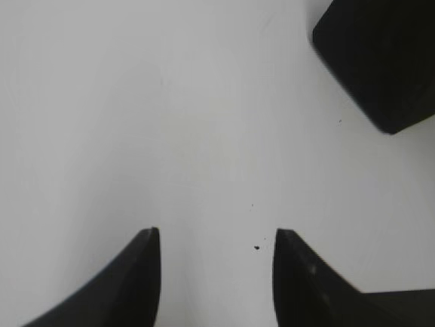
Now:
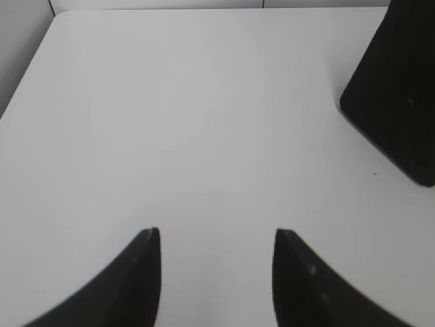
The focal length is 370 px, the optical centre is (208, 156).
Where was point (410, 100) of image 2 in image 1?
[386, 51]
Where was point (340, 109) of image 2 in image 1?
[312, 43]
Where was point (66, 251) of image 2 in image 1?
[27, 226]
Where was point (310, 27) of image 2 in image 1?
out of view
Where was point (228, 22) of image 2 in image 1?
out of view
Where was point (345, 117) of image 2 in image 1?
[317, 53]
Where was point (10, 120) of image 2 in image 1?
out of view
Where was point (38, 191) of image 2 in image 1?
out of view
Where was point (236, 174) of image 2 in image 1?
[199, 128]
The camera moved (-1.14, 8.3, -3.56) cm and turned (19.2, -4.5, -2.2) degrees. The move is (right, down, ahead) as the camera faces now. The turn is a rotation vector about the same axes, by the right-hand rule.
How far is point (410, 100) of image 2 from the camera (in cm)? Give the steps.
Match in image 1: (386, 51)
Lens distortion: small
Without the rotation = (386, 51) rotated by (-19.2, 4.5, 2.2) degrees = (418, 184)
Shift in y = 184 − 100 = 84 px
Pixels from centre = 184 − 156 = 28 px
Depth = (focal length × move down − pixels from centre × move ahead) / shift = (370 × 8.3 − 28 × (-3.56)) / 84 = (3071 − (-99.68)) / 84 = 3170.68 / 84 = 37.7 cm
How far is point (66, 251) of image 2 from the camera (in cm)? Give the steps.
Match in image 1: (27, 226)
Lens distortion: small
Without the rotation = (27, 226) rotated by (-19.2, 4.5, 2.2) degrees = (37, 356)
Shift in y = 356 − 251 = 105 px
Pixels from centre = 356 − 156 = 200 px
Depth = (focal length × move down − pixels from centre × move ahead) / shift = (370 × 8.3 − 200 × (-3.56)) / 105 = (3071 − (-712)) / 105 = 3783 / 105 = 36.0 cm
